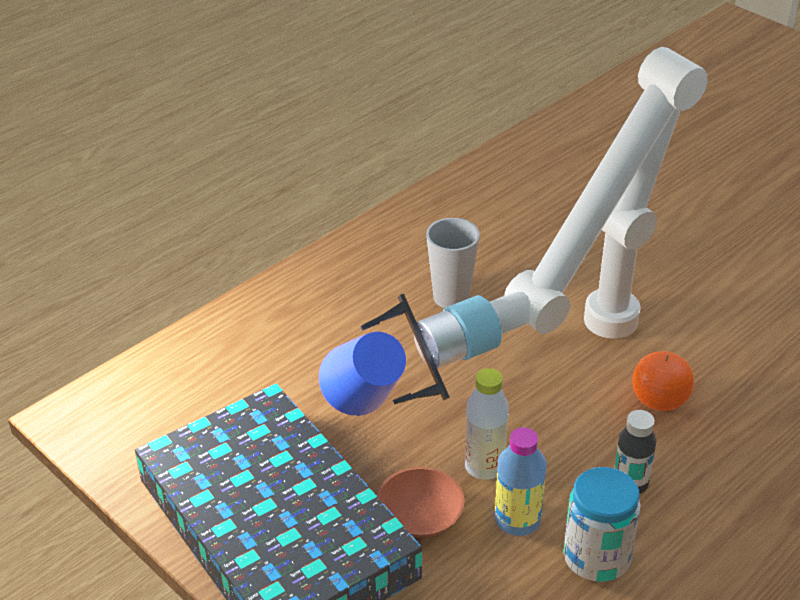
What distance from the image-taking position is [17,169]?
10.747 ft

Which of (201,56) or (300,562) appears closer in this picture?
(300,562)

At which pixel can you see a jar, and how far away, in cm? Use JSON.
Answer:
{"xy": [601, 524], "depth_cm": 136.9}

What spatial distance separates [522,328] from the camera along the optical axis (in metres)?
1.75

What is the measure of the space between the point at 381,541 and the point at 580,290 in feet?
1.82

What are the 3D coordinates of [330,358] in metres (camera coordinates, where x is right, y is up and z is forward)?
(-0.081, -0.068, 1.519)

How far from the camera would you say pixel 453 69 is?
3.63 metres

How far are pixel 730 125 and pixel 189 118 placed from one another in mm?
1734

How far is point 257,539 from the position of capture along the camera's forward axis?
4.624 feet

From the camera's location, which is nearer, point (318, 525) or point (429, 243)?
point (318, 525)

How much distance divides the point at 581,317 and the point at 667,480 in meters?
0.30

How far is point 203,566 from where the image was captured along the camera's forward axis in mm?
1446

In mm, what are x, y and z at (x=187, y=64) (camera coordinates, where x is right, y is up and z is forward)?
(-597, 662, 3658)

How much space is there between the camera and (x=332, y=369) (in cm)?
149.8

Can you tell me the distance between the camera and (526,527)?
4.834 feet

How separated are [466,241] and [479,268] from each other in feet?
0.31

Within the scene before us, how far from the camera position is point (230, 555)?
4.571ft

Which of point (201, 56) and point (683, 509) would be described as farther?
point (201, 56)
